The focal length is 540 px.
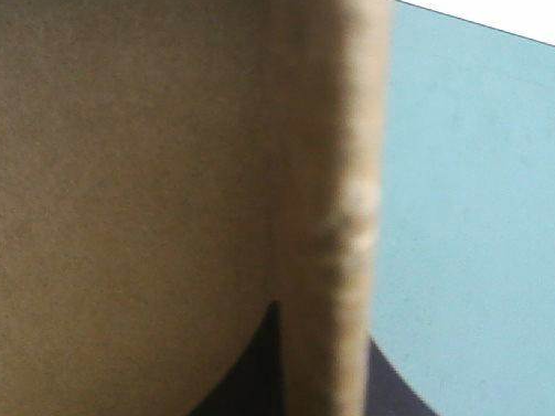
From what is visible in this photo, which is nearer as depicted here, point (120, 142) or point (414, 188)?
point (120, 142)

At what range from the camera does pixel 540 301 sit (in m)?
0.466

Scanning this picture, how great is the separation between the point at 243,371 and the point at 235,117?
76 mm

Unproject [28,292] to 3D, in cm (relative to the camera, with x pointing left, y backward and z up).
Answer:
(7.0, -15.9, -2.4)

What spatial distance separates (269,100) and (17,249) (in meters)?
0.081

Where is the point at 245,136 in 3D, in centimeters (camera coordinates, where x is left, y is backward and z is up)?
(0.9, -14.8, 1.9)

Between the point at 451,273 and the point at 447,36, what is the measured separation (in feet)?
0.816

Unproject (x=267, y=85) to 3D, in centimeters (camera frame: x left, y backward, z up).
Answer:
(0.3, -14.4, 3.2)

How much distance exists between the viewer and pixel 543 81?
547 mm

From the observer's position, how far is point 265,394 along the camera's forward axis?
82 millimetres

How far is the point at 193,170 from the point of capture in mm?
150

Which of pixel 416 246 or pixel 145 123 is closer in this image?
pixel 145 123

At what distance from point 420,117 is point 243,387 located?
0.469 metres

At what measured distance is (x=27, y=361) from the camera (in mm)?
164

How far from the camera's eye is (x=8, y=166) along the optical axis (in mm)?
150

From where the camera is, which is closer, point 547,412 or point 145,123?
point 145,123

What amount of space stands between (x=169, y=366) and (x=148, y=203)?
0.167ft

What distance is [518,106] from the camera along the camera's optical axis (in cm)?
53.3

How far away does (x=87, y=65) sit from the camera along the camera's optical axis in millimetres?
142

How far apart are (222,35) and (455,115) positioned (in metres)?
0.426

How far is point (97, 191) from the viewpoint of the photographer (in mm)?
152
